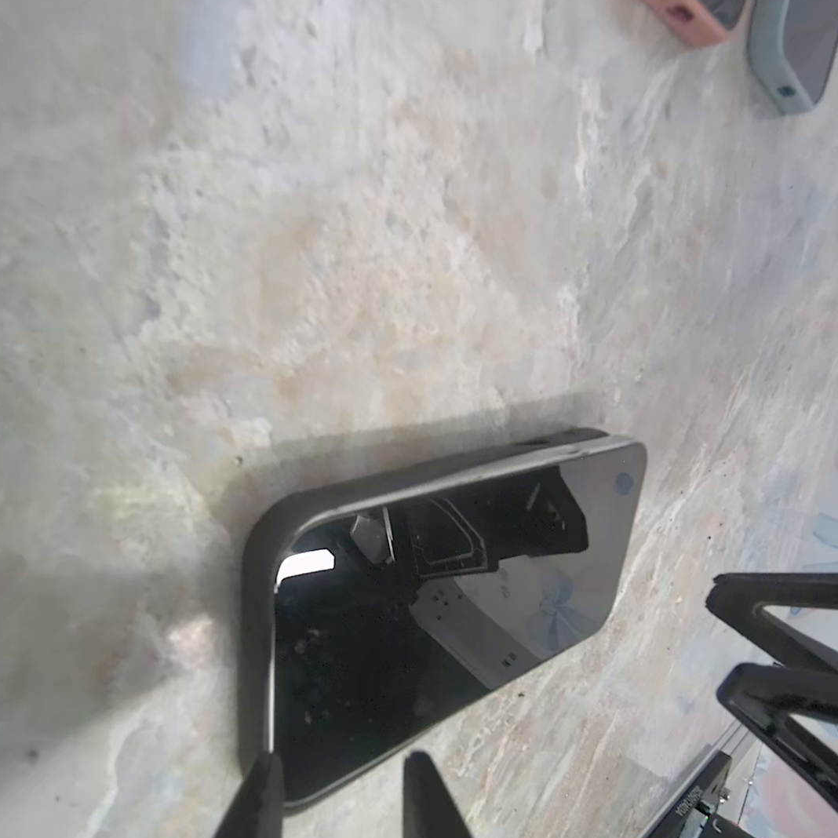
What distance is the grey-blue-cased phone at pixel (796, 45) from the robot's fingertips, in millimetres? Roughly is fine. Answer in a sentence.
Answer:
The gap between the jaw tips and the grey-blue-cased phone at pixel (796, 45) is about 296 mm.
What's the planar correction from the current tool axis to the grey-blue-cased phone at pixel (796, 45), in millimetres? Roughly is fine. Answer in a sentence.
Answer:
The in-plane displacement from the gripper axis to the grey-blue-cased phone at pixel (796, 45) amounts to 181 mm to the right and 137 mm up.
